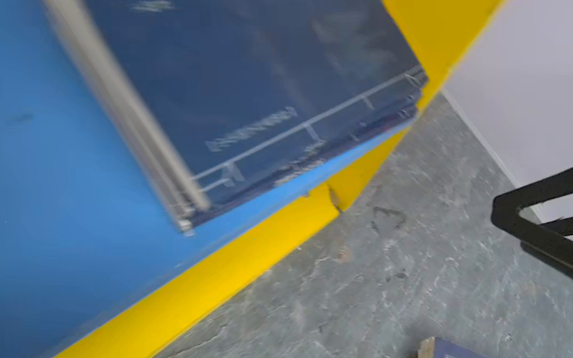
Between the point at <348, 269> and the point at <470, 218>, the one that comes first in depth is the point at <348, 269>.
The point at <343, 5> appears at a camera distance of twenty-three centimetres.
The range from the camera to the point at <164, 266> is seventeen centimetres.
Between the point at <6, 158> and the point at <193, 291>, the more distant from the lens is the point at <193, 291>.
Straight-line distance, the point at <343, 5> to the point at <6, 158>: nineteen centimetres.
